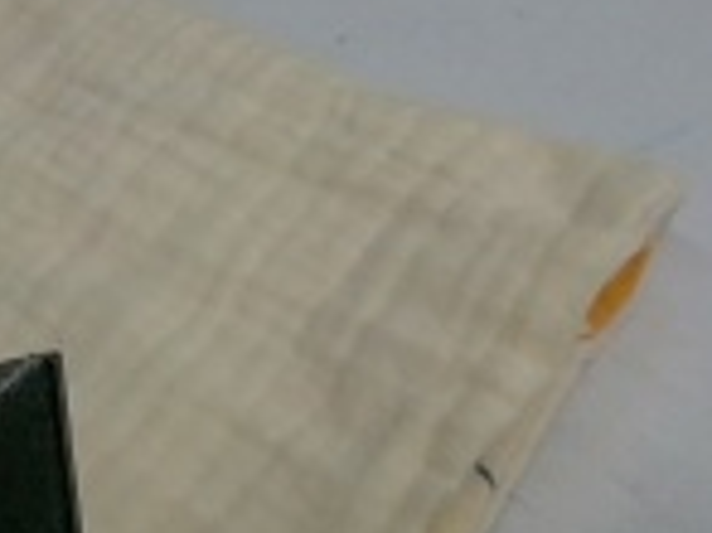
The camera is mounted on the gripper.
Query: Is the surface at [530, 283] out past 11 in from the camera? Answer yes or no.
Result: No
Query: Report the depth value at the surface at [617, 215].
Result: I'd say 7.6 in.
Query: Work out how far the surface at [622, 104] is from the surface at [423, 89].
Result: My estimate is 1.6 in.
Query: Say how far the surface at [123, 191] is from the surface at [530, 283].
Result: About 3.1 in apart.
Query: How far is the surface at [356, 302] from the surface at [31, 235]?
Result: I'd say 2.5 in.
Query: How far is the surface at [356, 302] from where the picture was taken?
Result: That's 7.2 in.
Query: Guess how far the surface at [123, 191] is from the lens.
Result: I'd say 8.1 in.
